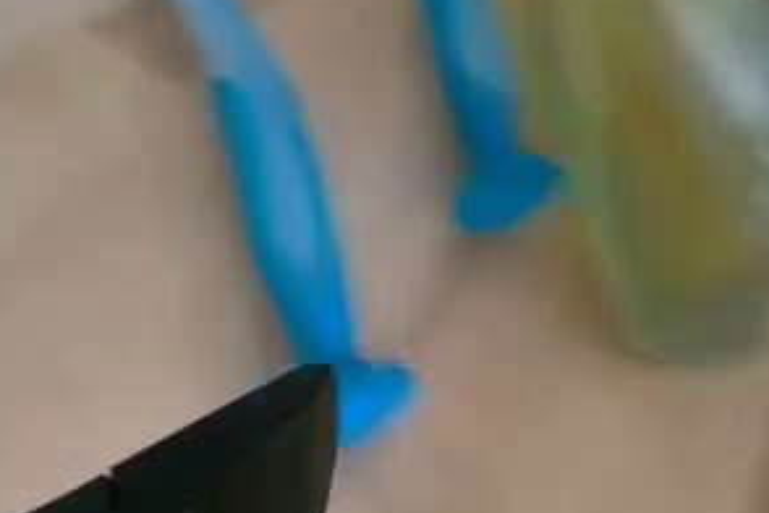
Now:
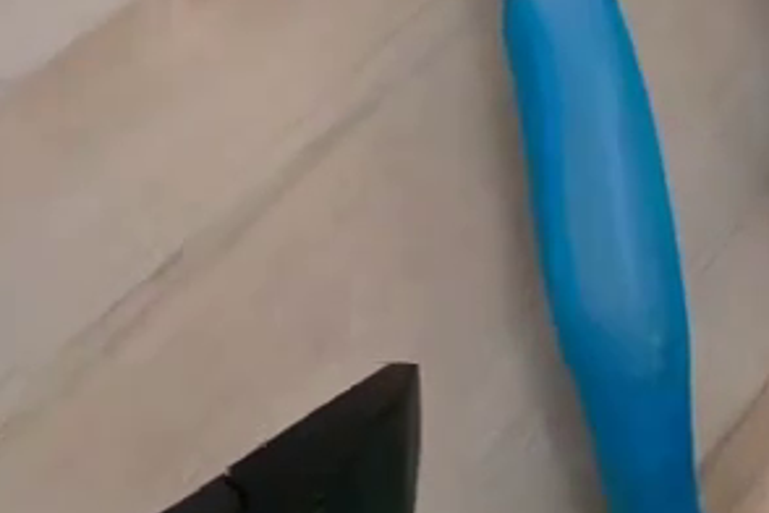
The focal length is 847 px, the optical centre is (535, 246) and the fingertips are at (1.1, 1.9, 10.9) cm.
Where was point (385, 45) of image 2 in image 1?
[126, 123]
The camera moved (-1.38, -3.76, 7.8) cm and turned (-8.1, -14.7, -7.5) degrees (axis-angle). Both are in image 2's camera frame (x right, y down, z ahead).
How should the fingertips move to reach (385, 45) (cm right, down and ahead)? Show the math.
Same point in image 1: (126, 123)
Lens distortion: small
Without the rotation = (126, 123) rotated by (8.1, 14.7, 7.5) degrees = (386, -24)
Parallax in y = -24 - 45 = -69 px
Pixels from centre = -24 - 246 = -270 px
Depth = (focal length * move down - pixels from centre * move ahead) / parallax = (847 * (-3.76) - (-270) * 7.8) / (-69) = (-3184.72 - (-2106)) / (-69) = -1078.72 / (-69) = 15.6 cm
Right of the camera = (x - centre x) * depth / focal length = (385 - 535) * 15.6 / 847 = -2.8 cm
Down from the camera = (y - centre y) * depth / focal length = (45 - 246) * 15.6 / 847 = -3.7 cm
Offset = (right, down, depth) - fingertips = (-2.8, -3.7, 15.6) - (1.1, 1.9, 10.9) = (-3.9, -5.6, 4.7) cm
Between the fingers? no
